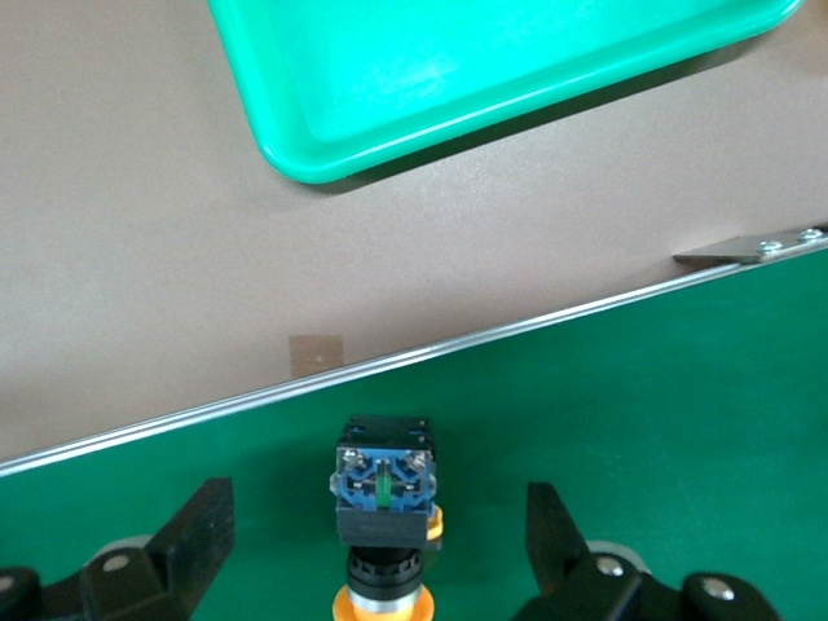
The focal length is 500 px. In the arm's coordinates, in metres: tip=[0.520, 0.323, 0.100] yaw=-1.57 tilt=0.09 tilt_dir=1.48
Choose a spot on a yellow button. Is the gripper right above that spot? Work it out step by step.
Yellow button: pixel (386, 511)
Where the gripper would land: (384, 494)
Gap right in the picture ≈ 0.002 m
Gap up in the picture ≈ 0.002 m
Picture right, in the arm's axes = (cos(yaw), sin(yaw)) = (cos(-1.57), sin(-1.57)) = (0.001, -1.000)
Picture up, in the arm's axes = (-sin(yaw), cos(yaw)) = (1.000, 0.001)
Move = gap right × picture right + gap up × picture up = 0.002 × (0.001, -1.000) + 0.002 × (1.000, 0.001) = (0.002, -0.002) m
New position = tip + move = (0.520, 0.323) + (0.002, -0.002) = (0.522, 0.321) m
Distance to move = √(0.002² + (-0.002)²) = 0.003 m
Lined up (within 0.02 m)? 0.003 < 0.02, so yes
